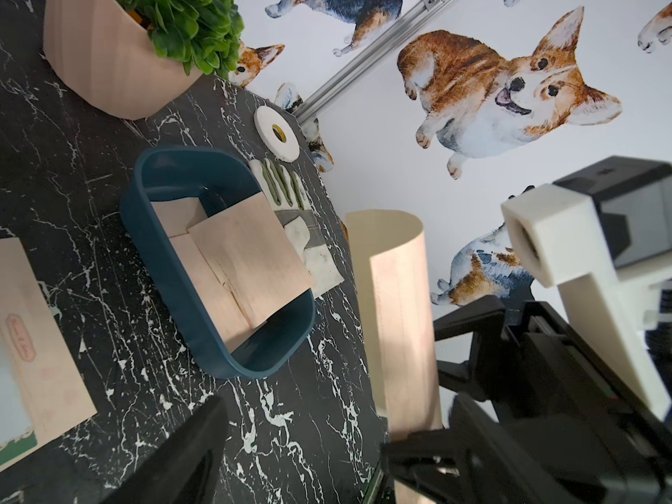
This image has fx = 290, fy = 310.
- In this image, is the storage box @ 152,247 less than 400 mm from the tips of the fingers? (yes/no)
- Yes
